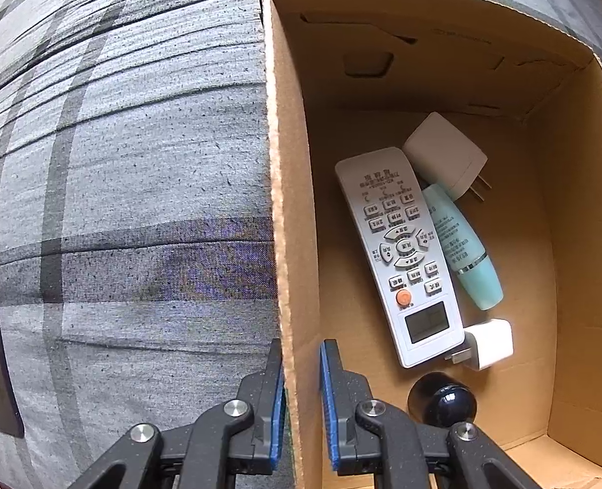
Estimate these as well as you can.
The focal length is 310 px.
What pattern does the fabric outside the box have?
dark stripes crossing on grey
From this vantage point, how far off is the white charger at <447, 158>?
The distance between the lens and the white charger at <447, 158> is 174 mm.
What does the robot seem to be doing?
gripping the box by its edge, perhaps to move it
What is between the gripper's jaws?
the cardboard box's side wall
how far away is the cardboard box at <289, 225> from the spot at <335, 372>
The real-world distance between the spot at <335, 372> and the cardboard box at <289, 225> is approximately 51 mm.
